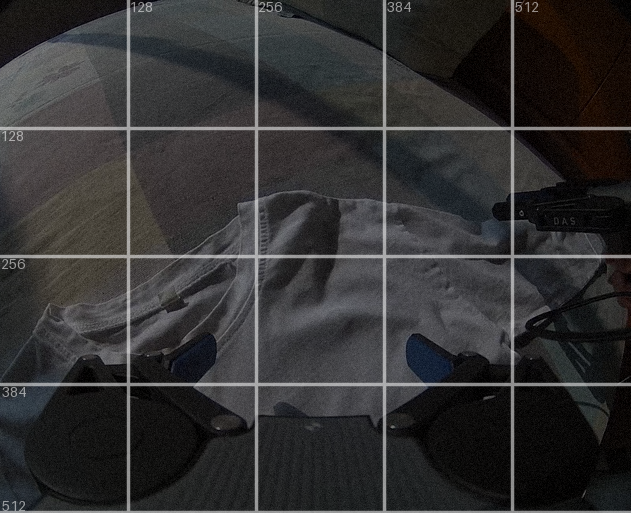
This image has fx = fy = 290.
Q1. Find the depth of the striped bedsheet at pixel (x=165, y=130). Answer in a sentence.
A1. The camera sees the striped bedsheet at pixel (x=165, y=130) at a depth of 264 millimetres.

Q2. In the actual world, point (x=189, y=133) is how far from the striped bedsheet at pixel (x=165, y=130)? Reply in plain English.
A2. Straight-line distance, point (x=189, y=133) to the striped bedsheet at pixel (x=165, y=130): 31 millimetres.

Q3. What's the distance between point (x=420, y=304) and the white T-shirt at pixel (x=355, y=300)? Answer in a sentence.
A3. A string stretched from point (x=420, y=304) to the white T-shirt at pixel (x=355, y=300) would measure 57 millimetres.

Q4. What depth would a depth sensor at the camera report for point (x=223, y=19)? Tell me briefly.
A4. Point (x=223, y=19) appears at a camera distance of 500 millimetres.

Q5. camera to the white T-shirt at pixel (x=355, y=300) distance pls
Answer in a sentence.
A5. The white T-shirt at pixel (x=355, y=300) is at a depth of 215 millimetres.

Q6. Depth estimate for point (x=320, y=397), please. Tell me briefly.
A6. The camera is separated from point (x=320, y=397) by 179 millimetres.

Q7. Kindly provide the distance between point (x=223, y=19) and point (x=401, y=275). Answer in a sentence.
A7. The segment joining point (x=223, y=19) and point (x=401, y=275) has a length of 719 millimetres.

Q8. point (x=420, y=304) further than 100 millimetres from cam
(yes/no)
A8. yes

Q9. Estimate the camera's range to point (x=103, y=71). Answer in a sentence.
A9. The distance between the camera and point (x=103, y=71) comes out to 317 millimetres.

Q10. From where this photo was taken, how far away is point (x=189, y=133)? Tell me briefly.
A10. By my estimate, point (x=189, y=133) is 266 millimetres from the camera.

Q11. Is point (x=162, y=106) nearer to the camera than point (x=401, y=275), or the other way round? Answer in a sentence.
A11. From the camera's viewpoint, the closer of point (x=401, y=275) and point (x=162, y=106) is point (x=401, y=275).

